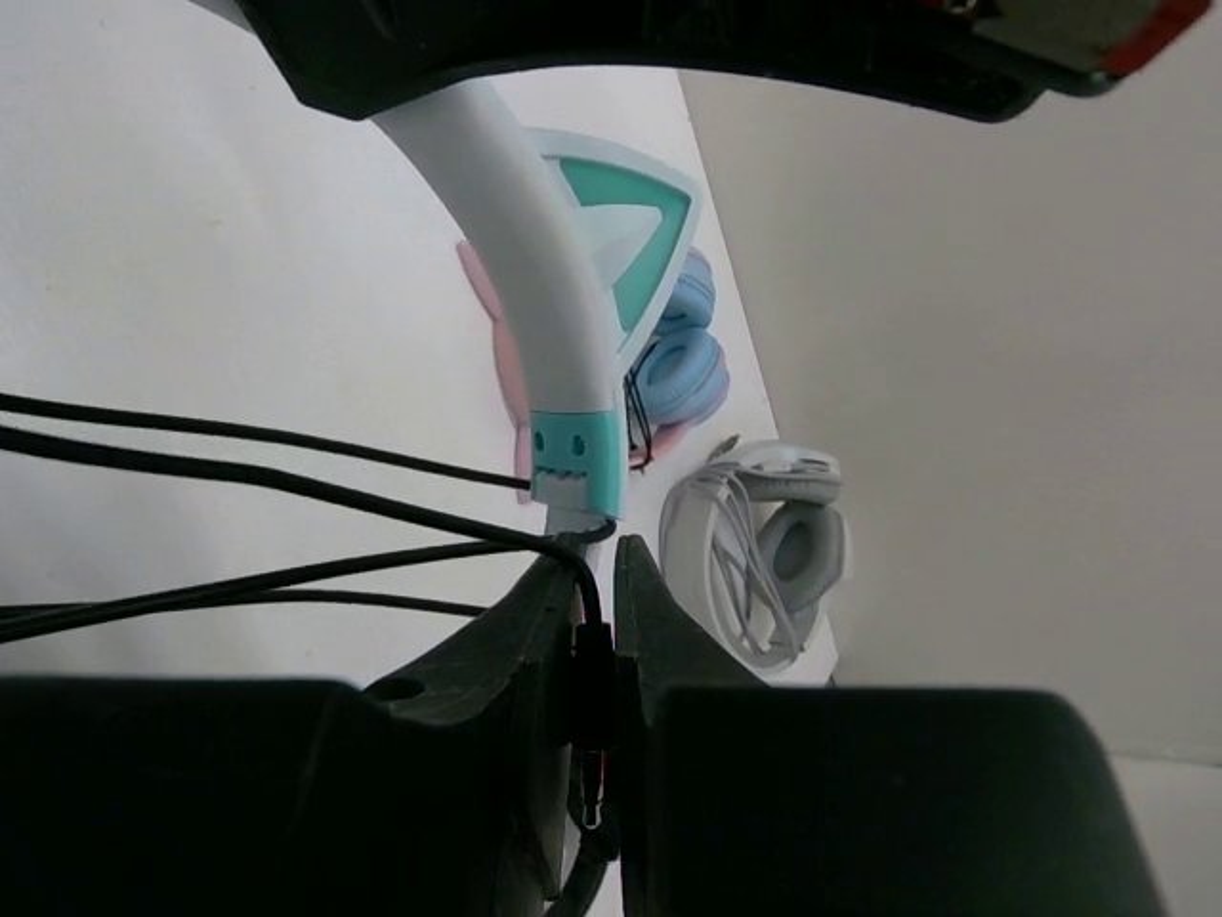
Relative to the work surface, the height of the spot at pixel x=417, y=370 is 0.0 centimetres.
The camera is 35.2 centimetres above the work surface.
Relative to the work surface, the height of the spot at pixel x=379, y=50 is 26.2 centimetres.
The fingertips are 25.7 centimetres off the work surface.
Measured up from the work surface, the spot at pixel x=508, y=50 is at 28.6 centimetres.
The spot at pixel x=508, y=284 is 24.8 centimetres above the work surface.
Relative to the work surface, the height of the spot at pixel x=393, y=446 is 0.0 centimetres.
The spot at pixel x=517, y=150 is 26.1 centimetres above the work surface.
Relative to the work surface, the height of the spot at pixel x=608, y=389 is 26.0 centimetres.
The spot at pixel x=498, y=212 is 25.4 centimetres above the work surface.
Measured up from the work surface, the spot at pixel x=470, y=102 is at 25.9 centimetres.
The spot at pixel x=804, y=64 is 32.6 centimetres above the work surface.
